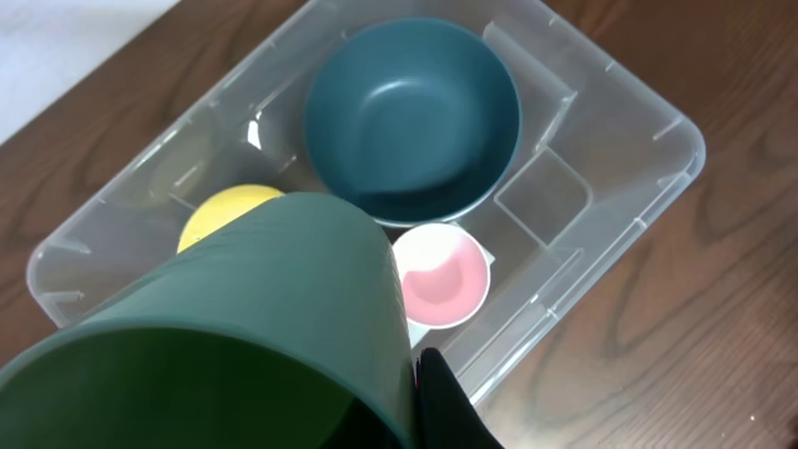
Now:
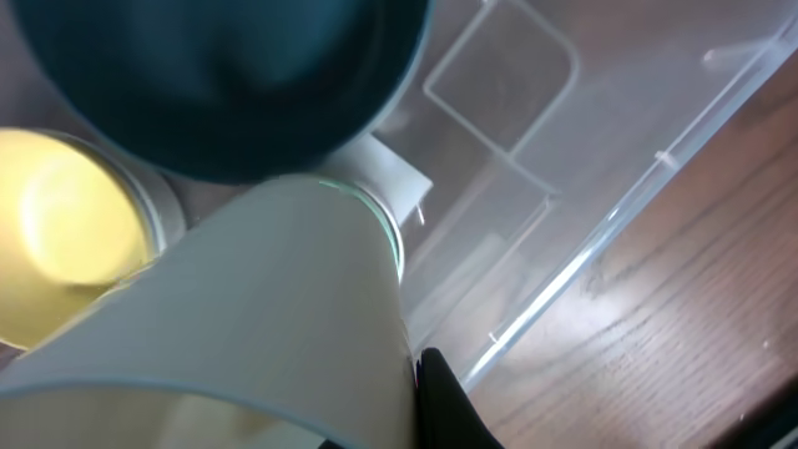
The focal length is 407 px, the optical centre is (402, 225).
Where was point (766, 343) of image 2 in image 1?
[753, 417]
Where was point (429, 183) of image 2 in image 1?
[494, 258]
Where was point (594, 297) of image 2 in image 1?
[609, 362]
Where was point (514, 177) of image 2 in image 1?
[551, 262]
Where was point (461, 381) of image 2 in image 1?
[506, 422]
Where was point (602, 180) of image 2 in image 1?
[612, 271]
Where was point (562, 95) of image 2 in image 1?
[583, 212]
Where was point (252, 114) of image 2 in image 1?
[391, 196]
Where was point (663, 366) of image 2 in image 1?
[671, 428]
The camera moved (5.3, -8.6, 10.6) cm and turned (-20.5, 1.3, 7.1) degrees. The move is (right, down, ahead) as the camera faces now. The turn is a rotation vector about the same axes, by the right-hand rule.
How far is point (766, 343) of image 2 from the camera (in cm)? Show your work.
Same point in image 1: (753, 417)
Lens distortion: small
With the camera's turn undone = (753, 417) rotated by (20.5, -1.3, -7.1) degrees = (722, 219)
Disparity in y = 219 - 343 = -124 px
Pixels from centre = 219 - 225 = -6 px
Depth = (focal length * move down - pixels from centre * move ahead) / disparity = (407 * (-8.6) - (-6) * 10.6) / (-124) = (-3500.2 - (-63.6)) / (-124) = -3436.6 / (-124) = 27.7 cm
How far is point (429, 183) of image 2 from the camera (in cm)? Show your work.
Same point in image 1: (494, 258)
Lens distortion: small
With the camera's turn undone = (494, 258) rotated by (20.5, -1.3, -7.1) degrees = (482, 98)
Disparity in y = 98 - 183 = -85 px
Pixels from centre = 98 - 225 = -127 px
Depth = (focal length * move down - pixels from centre * move ahead) / disparity = (407 * (-8.6) - (-127) * 10.6) / (-85) = (-3500.2 - (-1346.2)) / (-85) = -2154 / (-85) = 25.3 cm
